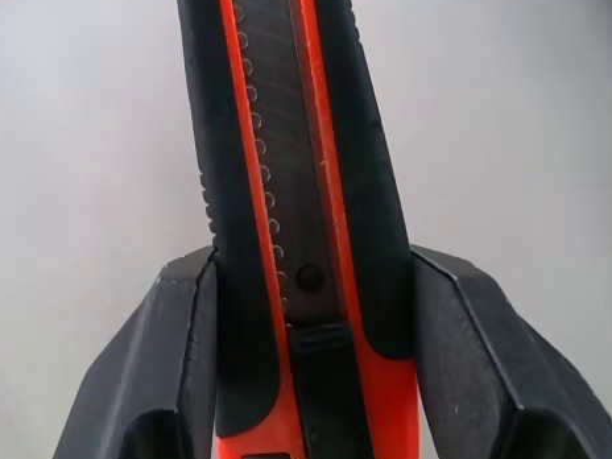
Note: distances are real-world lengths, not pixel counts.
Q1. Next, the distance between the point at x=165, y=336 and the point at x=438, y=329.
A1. Around 4.0 cm.

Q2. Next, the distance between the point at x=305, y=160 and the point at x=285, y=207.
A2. Around 0.9 cm.

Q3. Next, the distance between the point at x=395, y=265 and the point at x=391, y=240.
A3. Around 0.4 cm.

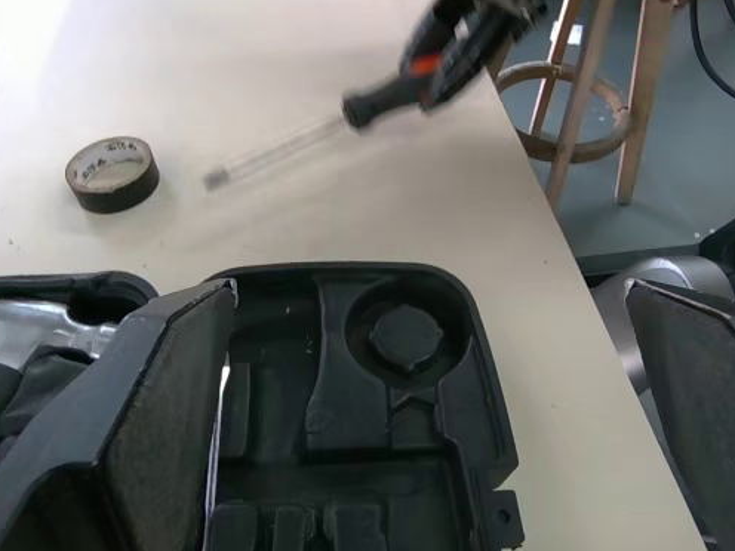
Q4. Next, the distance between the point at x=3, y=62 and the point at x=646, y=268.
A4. Around 49.6 cm.

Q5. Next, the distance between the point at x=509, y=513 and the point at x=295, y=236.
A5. Around 17.8 cm.

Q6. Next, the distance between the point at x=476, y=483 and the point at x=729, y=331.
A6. Around 16.1 cm.

